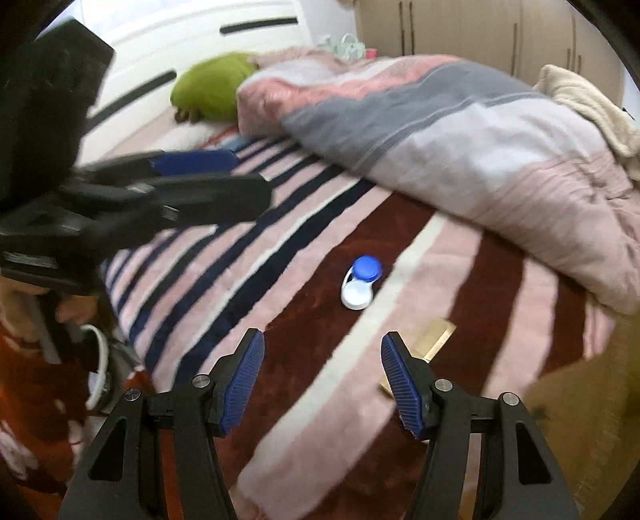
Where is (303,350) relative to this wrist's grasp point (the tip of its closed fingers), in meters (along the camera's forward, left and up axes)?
(0.101, 0.016, -0.038)

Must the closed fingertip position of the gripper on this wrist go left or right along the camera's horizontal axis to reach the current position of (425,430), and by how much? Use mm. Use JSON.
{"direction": "right", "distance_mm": 31}

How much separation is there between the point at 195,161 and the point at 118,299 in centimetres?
33.5

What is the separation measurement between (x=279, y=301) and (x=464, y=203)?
267 millimetres

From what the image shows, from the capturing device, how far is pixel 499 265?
0.244 metres

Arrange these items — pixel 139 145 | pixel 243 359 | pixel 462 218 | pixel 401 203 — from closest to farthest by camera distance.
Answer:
pixel 243 359, pixel 462 218, pixel 401 203, pixel 139 145

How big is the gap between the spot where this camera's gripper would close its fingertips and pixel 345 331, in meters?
0.111

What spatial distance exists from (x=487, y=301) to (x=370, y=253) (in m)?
0.148

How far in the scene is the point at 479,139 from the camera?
0.240 meters

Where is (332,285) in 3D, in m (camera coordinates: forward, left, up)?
(0.268, -0.014, -0.013)

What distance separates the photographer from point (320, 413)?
0.638 ft

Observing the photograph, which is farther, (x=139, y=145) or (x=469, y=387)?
(x=139, y=145)

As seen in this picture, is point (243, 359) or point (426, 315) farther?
point (426, 315)

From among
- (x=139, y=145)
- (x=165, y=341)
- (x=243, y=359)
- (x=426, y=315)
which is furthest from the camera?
(x=139, y=145)

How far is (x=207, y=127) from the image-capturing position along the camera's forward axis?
1.775 feet

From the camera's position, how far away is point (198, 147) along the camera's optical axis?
54.9 cm

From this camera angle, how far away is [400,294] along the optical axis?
24.9 cm

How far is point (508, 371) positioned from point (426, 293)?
12.4 centimetres

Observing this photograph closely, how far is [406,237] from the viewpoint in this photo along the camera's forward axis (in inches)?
11.50

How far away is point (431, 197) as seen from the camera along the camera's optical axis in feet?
1.026

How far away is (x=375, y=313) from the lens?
24.2 centimetres

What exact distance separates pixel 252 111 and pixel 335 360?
55.4 centimetres

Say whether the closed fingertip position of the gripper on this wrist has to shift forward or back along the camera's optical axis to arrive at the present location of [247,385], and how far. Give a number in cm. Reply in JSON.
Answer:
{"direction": "back", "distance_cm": 3.8}

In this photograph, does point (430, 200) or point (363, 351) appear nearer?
point (363, 351)

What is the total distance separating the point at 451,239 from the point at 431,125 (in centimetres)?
17.1

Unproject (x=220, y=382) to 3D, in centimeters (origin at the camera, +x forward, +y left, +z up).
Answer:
(7.7, 3.5, -3.9)

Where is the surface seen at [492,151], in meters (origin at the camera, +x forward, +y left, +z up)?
(0.233, -0.227, 0.159)
